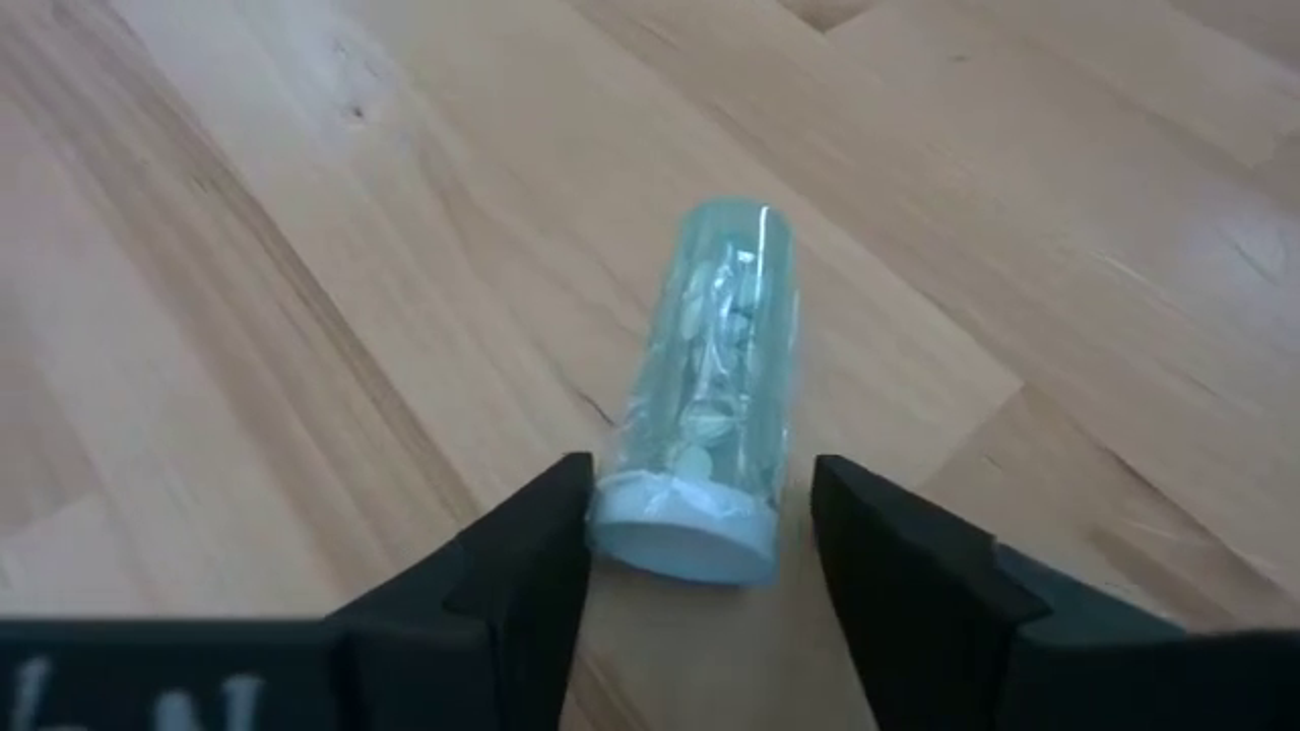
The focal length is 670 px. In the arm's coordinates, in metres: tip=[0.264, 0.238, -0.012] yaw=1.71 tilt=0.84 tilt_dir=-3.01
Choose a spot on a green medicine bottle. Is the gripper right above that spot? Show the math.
Green medicine bottle: at (709, 386)
Going straight down, the gripper lands at: (714, 477)
Error right in the image ≈ -0.002 m
Error up in the image ≈ 0.008 m
Image right, in the arm's axes = (cos(yaw), sin(yaw)) = (cos(1.71), sin(1.71)) = (-0.139, 0.990)
Image up, in the arm's axes = (-sin(yaw), cos(yaw)) = (-0.990, -0.139)
Move = error right × image right + error up × image up = -0.002 × (-0.139, 0.990) + 0.008 × (-0.990, -0.139) = (-0.008, -0.003) m
Goal = tip + move = (0.264, 0.238) + (-0.008, -0.003) = (0.256, 0.235) m
Distance to move = √((-0.008)² + (-0.003)²) = 0.009 m
Lined up (within 0.02 m)? 0.009 < 0.02, so yes
